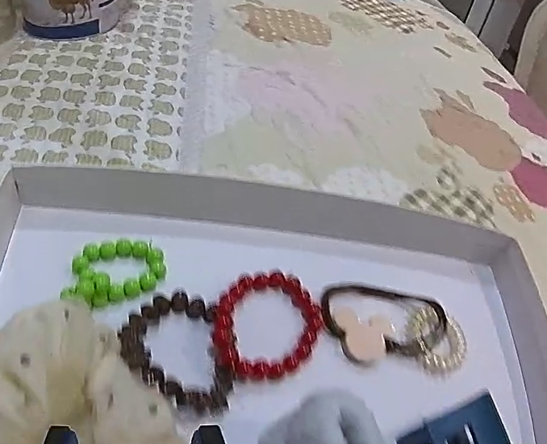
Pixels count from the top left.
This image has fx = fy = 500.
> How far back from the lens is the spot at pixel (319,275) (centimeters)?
29.2 centimeters
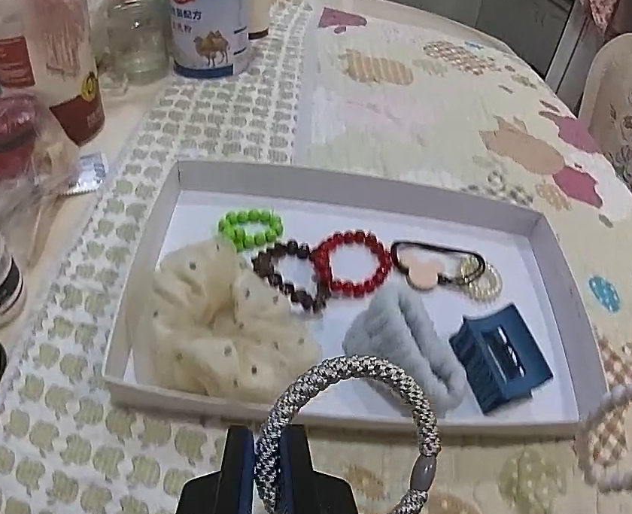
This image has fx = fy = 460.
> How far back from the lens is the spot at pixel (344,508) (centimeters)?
8.4 centimeters
